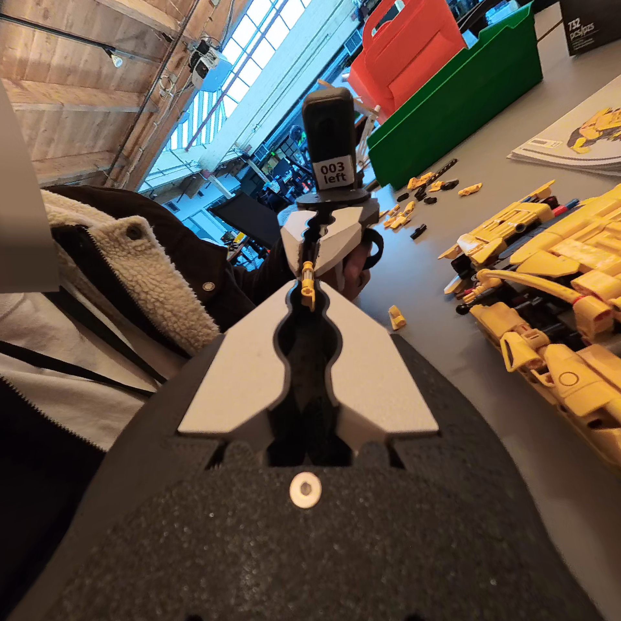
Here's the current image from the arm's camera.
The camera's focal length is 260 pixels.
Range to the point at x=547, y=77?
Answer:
41.5 cm
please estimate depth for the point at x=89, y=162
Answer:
403.4 cm
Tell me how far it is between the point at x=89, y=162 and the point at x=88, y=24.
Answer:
178.1 cm
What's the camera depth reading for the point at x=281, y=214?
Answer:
24.1 cm
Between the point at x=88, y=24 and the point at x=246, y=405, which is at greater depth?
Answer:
The point at x=88, y=24
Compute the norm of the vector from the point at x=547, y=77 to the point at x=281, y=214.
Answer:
52.4 cm
